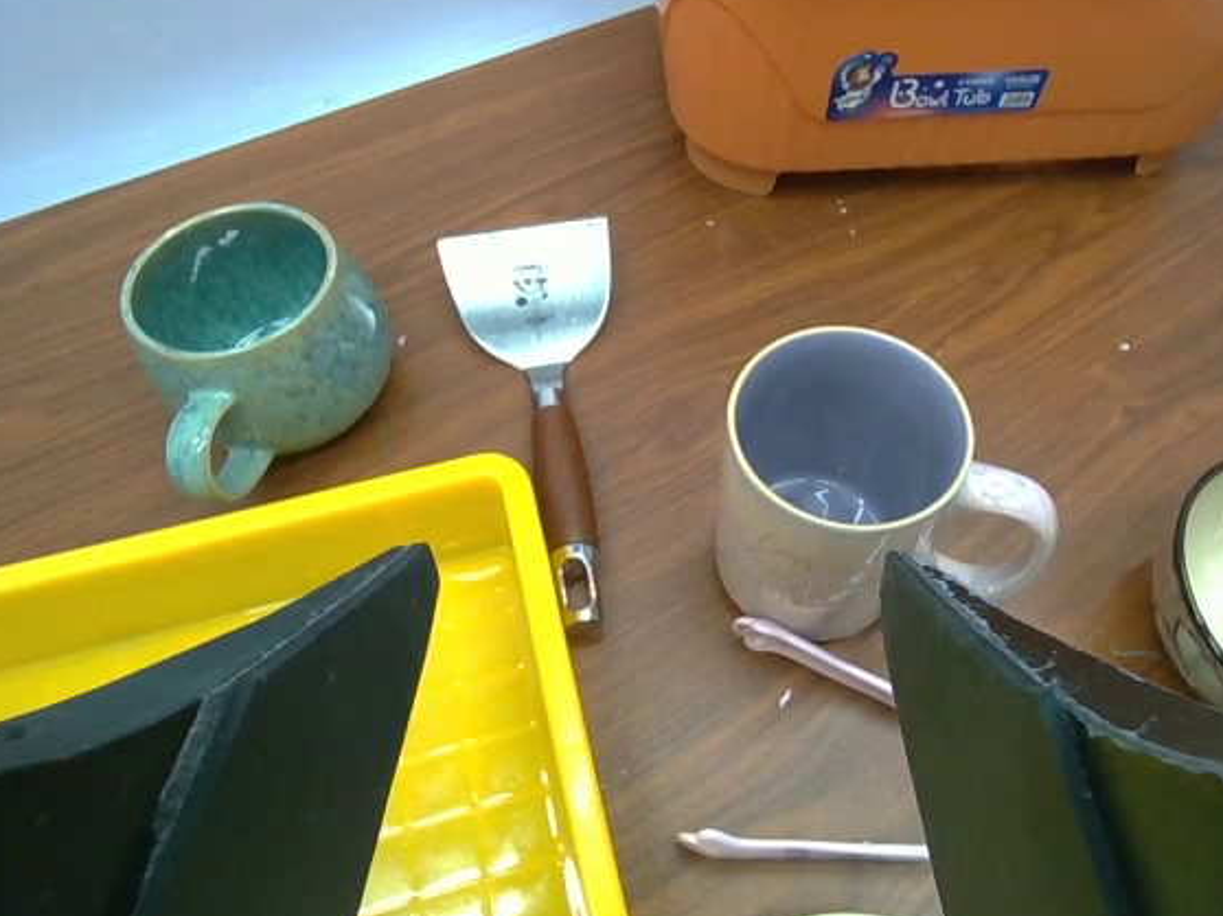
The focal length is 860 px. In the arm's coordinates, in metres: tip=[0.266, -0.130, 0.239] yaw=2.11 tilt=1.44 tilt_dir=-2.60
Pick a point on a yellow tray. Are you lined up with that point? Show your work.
Yellow tray: at (496, 860)
Going straight down, the gripper lands at: (679, 816)
Gap right in the image: about -0.069 m
Gap up in the image: about -0.017 m
Image right, in the arm's axes = (cos(yaw), sin(yaw)) = (cos(2.11), sin(2.11)) = (-0.513, 0.858)
Image up, in the arm's axes = (-sin(yaw), cos(yaw)) = (-0.858, -0.513)
Move = gap right * image right + gap up * image up = -0.069 * (-0.513, 0.858) + (-0.017) * (-0.858, -0.513) = (0.050, -0.050) m
Goal = tip + move = (0.266, -0.130) + (0.050, -0.050) = (0.316, -0.180) m
Distance to move = sqrt(0.050^2 + (-0.050)^2) = 0.071 m
Lined up (within 0.02 m)? 0.071 >= 0.02, so no
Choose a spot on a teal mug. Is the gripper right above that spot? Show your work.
Teal mug: at (242, 356)
Going straight down, the gripper lands at: (679, 816)
Gap right in the image: about -0.180 m
Gap up in the image: about 0.159 m
Image right, in the arm's axes = (cos(yaw), sin(yaw)) = (cos(2.11), sin(2.11)) = (-0.513, 0.858)
Image up, in the arm's axes = (-sin(yaw), cos(yaw)) = (-0.858, -0.513)
Move = gap right * image right + gap up * image up = -0.180 * (-0.513, 0.858) + 0.159 * (-0.858, -0.513) = (-0.044, -0.236) m
Goal = tip + move = (0.266, -0.130) + (-0.044, -0.236) = (0.222, -0.366) m
Distance to move = sqrt((-0.044)^2 + (-0.236)^2) = 0.240 m
Lined up (within 0.02 m)? 0.240 >= 0.02, so no
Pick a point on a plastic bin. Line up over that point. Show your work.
Plastic bin: at (930, 44)
Going straight down, the gripper lands at: (679, 816)
Gap right in the image: about 0.125 m
Gap up in the image: about 0.340 m
Image right, in the arm's axes = (cos(yaw), sin(yaw)) = (cos(2.11), sin(2.11)) = (-0.513, 0.858)
Image up, in the arm's axes = (-sin(yaw), cos(yaw)) = (-0.858, -0.513)
Move = gap right * image right + gap up * image up = 0.125 * (-0.513, 0.858) + 0.340 * (-0.858, -0.513) = (-0.356, -0.067) m
Goal = tip + move = (0.266, -0.130) + (-0.356, -0.067) = (-0.090, -0.197) m
Distance to move = sqrt((-0.356)^2 + (-0.067)^2) = 0.362 m
Lined up before moving (within 0.02 m)? 0.362 >= 0.02, so no
